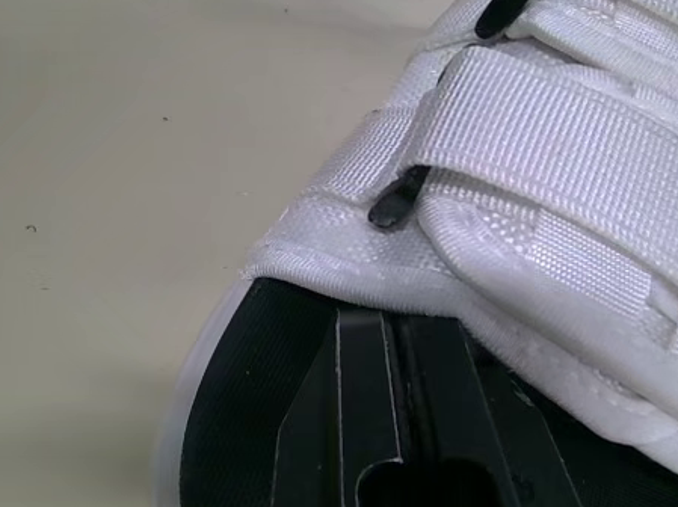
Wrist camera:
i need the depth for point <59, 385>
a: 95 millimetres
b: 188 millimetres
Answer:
a
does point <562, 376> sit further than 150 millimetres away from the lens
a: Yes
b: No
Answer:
b
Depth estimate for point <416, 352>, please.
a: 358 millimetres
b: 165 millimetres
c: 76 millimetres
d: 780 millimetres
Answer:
c
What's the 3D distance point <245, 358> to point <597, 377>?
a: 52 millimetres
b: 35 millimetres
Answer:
a
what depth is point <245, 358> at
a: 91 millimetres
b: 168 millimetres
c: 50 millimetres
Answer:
a
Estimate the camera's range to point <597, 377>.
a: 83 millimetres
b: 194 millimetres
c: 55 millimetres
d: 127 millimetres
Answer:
a
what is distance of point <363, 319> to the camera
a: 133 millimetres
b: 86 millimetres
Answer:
b
